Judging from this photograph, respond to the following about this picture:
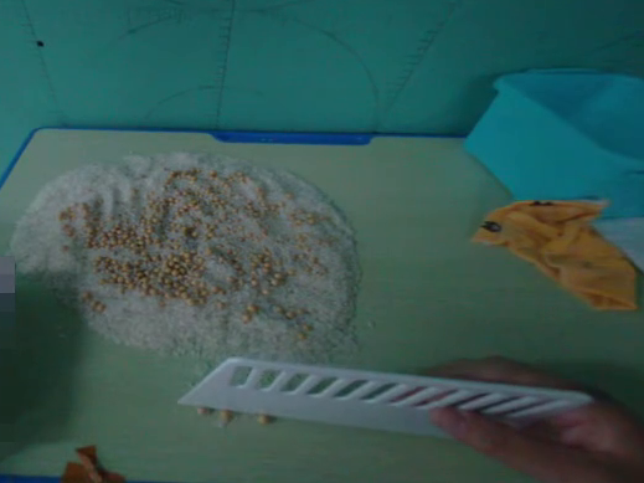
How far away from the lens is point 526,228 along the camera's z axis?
0.439 m

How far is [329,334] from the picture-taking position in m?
0.304

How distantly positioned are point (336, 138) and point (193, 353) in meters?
0.376

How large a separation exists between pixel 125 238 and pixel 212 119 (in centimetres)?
25.3

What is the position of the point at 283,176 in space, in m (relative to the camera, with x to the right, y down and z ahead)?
(-0.039, -0.090, 0.416)

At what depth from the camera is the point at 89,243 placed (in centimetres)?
28.7

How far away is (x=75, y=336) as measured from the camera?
243mm

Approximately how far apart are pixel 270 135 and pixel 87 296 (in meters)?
0.339

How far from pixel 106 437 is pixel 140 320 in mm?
92

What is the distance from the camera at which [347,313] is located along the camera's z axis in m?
0.323

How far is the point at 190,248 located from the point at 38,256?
0.417ft

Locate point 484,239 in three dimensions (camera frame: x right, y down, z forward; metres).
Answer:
(0.130, -0.005, 0.419)

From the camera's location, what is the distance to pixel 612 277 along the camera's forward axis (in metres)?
0.406

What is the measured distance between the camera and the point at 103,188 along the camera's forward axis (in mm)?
331

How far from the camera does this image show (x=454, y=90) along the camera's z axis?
0.502 metres

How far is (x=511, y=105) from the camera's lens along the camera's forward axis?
0.465 meters

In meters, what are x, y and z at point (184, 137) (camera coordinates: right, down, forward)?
(-0.160, -0.169, 0.445)

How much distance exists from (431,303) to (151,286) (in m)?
0.212
